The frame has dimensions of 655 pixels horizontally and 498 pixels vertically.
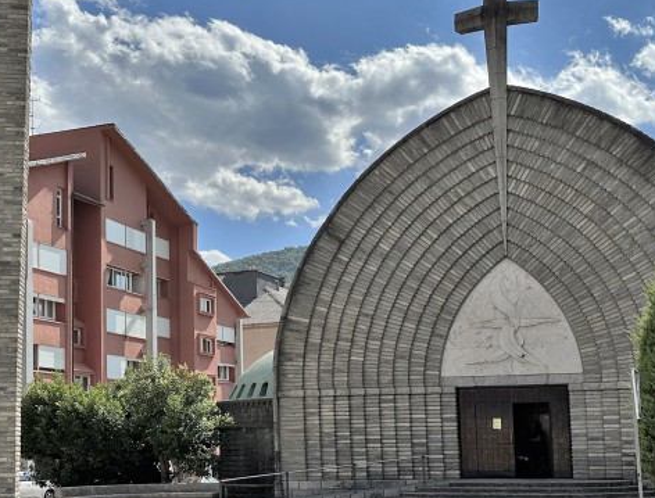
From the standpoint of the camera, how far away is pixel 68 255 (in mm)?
48598

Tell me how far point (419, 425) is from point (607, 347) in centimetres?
498

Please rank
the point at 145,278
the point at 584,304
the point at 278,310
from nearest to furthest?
1. the point at 584,304
2. the point at 145,278
3. the point at 278,310

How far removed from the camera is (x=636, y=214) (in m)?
26.4

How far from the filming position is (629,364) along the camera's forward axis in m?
26.0

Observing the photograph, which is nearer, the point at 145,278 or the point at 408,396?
the point at 408,396

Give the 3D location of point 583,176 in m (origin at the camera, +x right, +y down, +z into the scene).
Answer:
(6.35, -1.79, 26.80)

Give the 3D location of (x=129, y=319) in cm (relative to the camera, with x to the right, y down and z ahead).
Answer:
(-979, 349, 5369)

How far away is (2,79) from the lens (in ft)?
61.7

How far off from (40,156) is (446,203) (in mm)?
30159

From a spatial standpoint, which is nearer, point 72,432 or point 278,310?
point 72,432

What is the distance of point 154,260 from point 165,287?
3.18 meters

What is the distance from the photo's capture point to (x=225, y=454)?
32.0m

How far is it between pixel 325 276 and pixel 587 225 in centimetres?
690

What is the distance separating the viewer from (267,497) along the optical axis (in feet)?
98.1

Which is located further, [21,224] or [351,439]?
[351,439]

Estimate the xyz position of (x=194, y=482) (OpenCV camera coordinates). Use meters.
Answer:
(-3.86, 6.76, 31.84)

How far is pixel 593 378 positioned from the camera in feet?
86.7

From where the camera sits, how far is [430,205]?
2806 centimetres

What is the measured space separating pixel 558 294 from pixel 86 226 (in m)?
30.3

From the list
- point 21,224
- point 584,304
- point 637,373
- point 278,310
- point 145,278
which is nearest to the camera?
point 637,373

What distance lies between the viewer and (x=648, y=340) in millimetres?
15200

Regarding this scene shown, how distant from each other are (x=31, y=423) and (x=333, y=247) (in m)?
10.0
